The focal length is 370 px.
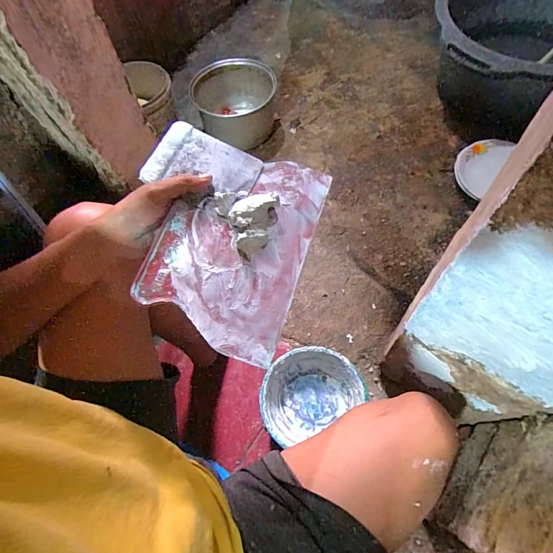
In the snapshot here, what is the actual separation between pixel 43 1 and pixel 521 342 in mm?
740

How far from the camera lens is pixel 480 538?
41.3 cm

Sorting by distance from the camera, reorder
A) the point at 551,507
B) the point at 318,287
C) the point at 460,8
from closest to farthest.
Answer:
the point at 551,507, the point at 318,287, the point at 460,8

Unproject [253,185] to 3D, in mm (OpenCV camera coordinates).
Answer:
(-24, -95, 380)

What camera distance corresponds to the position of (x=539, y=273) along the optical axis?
24.2 cm

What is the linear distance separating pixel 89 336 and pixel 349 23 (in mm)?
1404

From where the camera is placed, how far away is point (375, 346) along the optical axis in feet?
2.58

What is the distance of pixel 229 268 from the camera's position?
13.84 inches

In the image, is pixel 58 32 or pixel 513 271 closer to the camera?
pixel 513 271

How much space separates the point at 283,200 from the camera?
0.38m

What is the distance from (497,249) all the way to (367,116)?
3.284 feet

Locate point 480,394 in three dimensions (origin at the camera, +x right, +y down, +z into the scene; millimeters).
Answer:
(285, 165, 510)

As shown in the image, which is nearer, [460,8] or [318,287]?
[318,287]

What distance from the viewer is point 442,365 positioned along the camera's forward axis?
512 millimetres

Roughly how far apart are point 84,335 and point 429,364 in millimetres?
466

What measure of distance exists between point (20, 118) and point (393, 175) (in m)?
0.92

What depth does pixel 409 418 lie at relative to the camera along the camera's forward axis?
0.47 m

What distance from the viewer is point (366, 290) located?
34.03 inches

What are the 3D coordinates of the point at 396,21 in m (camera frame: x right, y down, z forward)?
(0.423, -0.900, 1.288)

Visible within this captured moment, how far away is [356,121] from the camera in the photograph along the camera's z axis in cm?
112.0

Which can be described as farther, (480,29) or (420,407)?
(480,29)

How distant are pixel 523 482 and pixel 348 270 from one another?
56.0 centimetres

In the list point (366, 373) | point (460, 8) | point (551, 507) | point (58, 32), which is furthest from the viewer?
point (460, 8)
